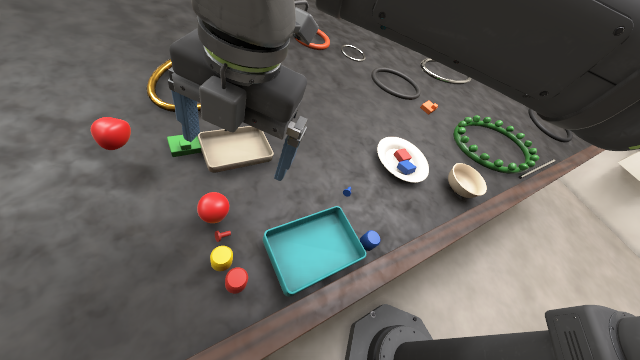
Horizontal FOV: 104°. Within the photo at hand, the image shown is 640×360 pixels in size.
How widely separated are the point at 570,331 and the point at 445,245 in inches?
10.24

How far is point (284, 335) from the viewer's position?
14.07 inches

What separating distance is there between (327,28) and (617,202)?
2.897 m

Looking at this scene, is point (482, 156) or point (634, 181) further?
point (634, 181)

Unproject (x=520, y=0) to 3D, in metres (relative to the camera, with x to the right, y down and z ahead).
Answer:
(0.097, -0.087, 0.122)

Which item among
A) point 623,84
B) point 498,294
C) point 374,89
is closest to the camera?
point 623,84

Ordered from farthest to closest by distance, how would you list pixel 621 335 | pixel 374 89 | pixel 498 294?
pixel 498 294, pixel 374 89, pixel 621 335

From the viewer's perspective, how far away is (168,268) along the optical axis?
0.372 metres

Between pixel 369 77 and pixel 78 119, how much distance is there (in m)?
0.778

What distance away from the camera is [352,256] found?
472mm

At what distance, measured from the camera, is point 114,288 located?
0.340 meters

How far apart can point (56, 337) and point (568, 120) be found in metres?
0.537

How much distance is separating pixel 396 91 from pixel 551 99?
78.0 centimetres

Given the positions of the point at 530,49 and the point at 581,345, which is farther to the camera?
the point at 581,345

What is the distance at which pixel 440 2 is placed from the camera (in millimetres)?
130

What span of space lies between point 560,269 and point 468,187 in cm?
176.6

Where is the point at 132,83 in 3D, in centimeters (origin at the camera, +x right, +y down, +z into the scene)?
(-40.3, -20.8, 54.0)

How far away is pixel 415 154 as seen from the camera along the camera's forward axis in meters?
0.683

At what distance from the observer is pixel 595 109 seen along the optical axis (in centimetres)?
14.4

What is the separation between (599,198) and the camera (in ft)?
7.371

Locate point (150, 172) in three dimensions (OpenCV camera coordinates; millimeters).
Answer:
(-300, -13, 444)

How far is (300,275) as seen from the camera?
1.386 ft

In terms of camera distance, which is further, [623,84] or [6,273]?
[6,273]
